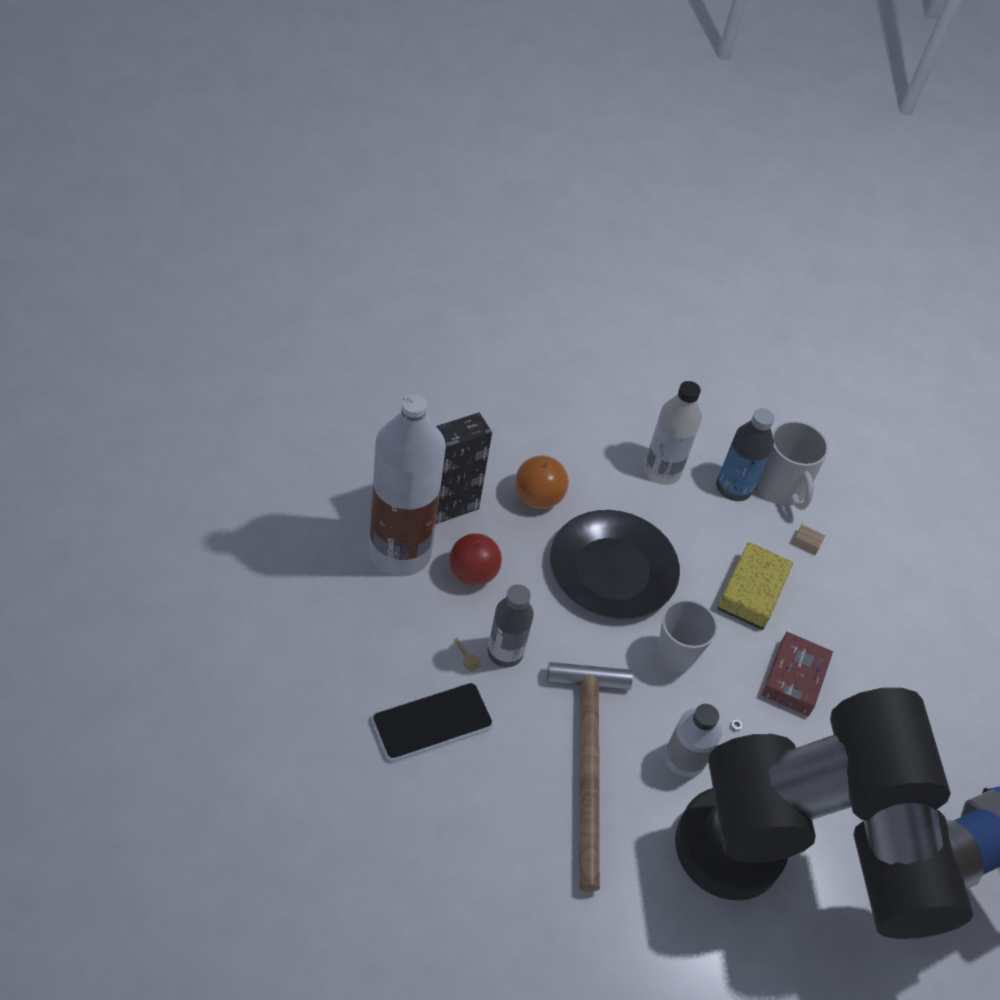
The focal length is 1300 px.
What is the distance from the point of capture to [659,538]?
1.864 m

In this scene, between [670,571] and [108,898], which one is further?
[670,571]

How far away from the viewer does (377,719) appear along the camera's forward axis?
64.90 inches

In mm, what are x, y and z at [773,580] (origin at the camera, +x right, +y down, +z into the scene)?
(382, 112, 1818)

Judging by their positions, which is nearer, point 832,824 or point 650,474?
point 832,824

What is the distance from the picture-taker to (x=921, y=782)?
1350 millimetres

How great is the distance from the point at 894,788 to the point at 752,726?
366mm

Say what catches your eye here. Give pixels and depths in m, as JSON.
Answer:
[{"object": "bottle", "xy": [406, 490], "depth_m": 1.639}, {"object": "cup", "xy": [688, 631], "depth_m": 1.761}]

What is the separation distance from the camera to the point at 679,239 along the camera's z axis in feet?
7.504

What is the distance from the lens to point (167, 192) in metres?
2.208

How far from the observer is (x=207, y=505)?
182.7cm

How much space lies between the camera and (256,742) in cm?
161.9

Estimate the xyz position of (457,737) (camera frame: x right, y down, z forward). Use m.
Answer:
(-0.054, 0.300, 1.646)

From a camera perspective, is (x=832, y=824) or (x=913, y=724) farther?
(x=832, y=824)

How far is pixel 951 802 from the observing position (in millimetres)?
1680

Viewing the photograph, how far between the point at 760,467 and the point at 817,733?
1.294ft

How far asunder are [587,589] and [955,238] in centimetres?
109.1

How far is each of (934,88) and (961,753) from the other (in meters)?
1.530
